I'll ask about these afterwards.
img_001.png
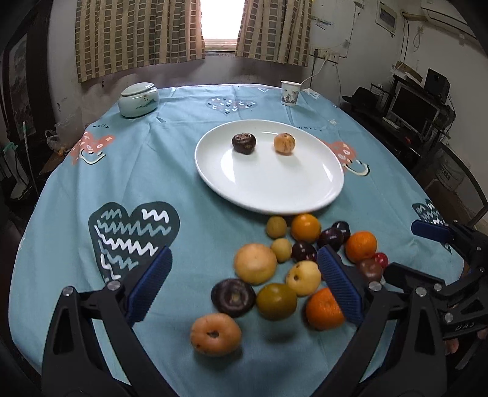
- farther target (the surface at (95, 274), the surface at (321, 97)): surface at (321, 97)
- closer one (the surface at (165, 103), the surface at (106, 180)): surface at (106, 180)
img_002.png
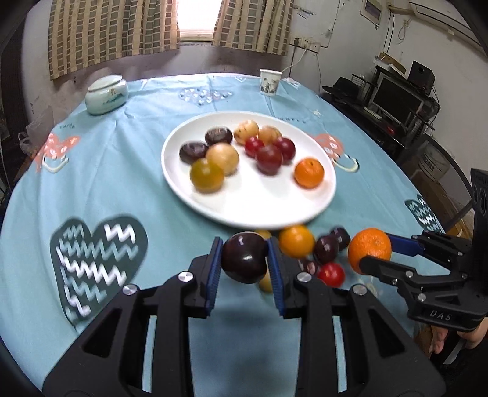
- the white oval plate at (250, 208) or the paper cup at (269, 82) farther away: paper cup
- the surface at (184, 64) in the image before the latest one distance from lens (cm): 93.5
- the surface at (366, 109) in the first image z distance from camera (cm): 100.2
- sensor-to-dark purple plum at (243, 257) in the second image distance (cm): 10.4
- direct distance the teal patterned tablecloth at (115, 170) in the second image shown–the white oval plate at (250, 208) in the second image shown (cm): 21.2
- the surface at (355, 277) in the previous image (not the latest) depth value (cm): 7.3
